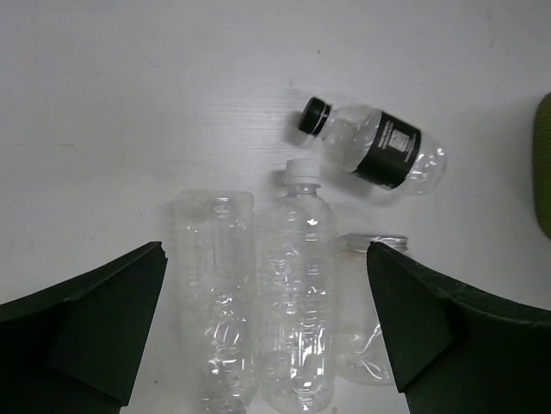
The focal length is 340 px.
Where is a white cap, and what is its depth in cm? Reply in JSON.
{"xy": [303, 170], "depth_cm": 28.2}
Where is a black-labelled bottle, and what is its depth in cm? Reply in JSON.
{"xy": [372, 144], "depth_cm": 28.2}
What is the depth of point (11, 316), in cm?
7.3
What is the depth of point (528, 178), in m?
0.395
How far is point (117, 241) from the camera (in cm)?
28.5
